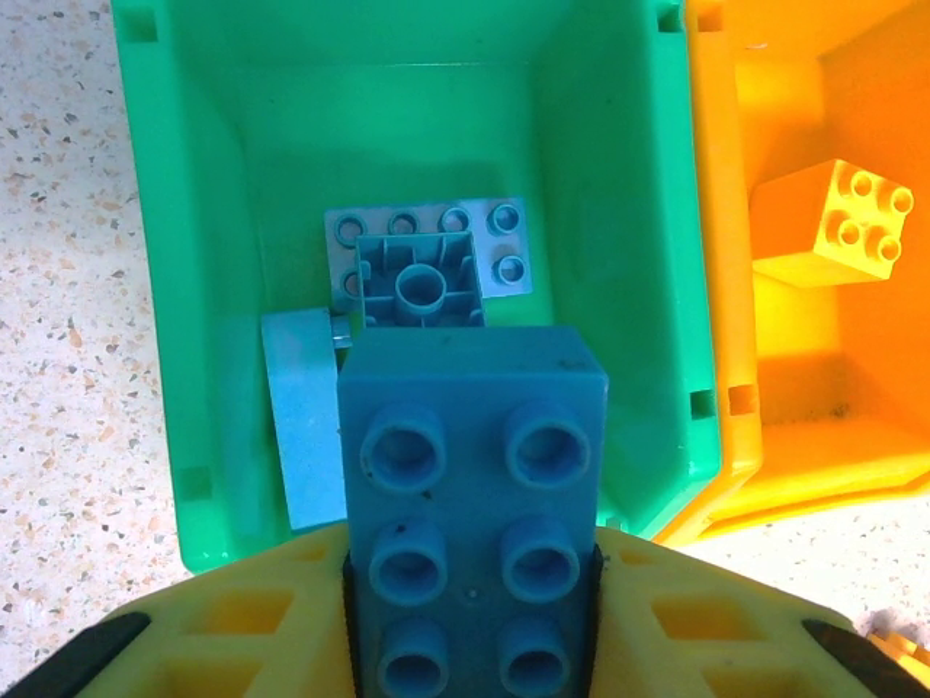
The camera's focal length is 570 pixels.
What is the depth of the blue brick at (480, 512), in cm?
7.4
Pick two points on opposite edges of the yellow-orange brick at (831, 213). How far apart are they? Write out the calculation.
True size: about 4.3 cm
Edge pixels: (827, 162), (837, 284)
Apparent size = sqrt((837 - 827)^2 + (284 - 162)^2) = 122 px
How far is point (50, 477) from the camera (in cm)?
17.7
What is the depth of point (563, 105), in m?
0.175
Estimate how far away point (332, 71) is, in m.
0.184
